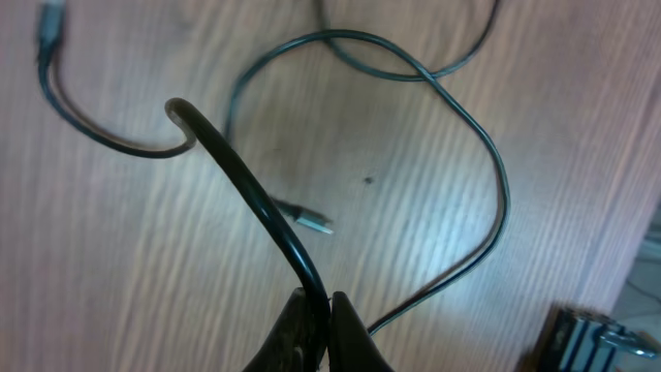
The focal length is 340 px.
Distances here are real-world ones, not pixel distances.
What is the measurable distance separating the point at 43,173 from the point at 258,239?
14.8 cm

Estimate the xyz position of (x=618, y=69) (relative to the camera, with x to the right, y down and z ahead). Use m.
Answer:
(0.239, -0.094, 0.273)

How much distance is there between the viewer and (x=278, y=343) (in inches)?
2.47

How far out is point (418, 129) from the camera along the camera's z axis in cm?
25.6

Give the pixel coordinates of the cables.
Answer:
(248, 177)

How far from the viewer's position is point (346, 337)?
0.066 m

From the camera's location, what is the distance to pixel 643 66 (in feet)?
0.905

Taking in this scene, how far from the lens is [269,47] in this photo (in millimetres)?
228

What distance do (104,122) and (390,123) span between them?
19.7 cm

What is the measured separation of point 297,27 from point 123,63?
116 millimetres

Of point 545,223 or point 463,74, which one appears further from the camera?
point 545,223

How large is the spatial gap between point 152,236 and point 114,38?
133mm

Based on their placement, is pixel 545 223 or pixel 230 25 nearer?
pixel 230 25

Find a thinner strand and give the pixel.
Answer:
[497,155]

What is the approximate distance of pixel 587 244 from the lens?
30.0cm

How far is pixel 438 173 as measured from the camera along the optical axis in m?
0.265

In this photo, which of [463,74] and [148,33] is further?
[463,74]

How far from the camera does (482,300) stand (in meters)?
0.294

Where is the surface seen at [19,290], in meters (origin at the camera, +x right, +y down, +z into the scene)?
(-0.214, 0.074, 0.230)
